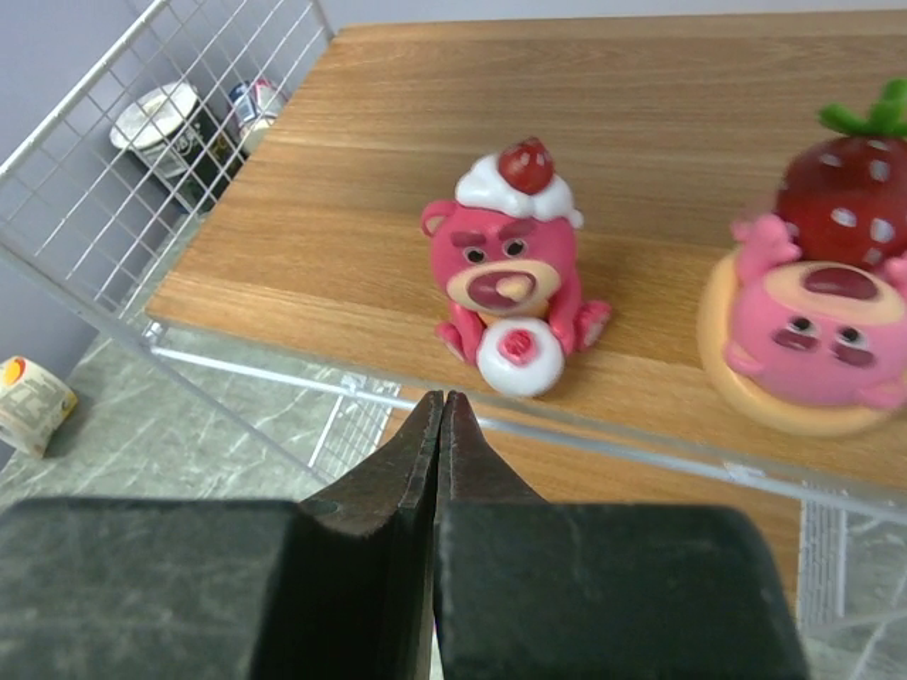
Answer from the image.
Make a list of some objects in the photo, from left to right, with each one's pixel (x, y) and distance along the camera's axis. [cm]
white paper cup: [34, 403], 47.9 cm
white wire rack: [97, 228], 59.3 cm
black and white container: [169, 128], 55.6 cm
pink bear figurine: [506, 245], 13.0 cm
pink bear figurine: [811, 333], 11.8 cm

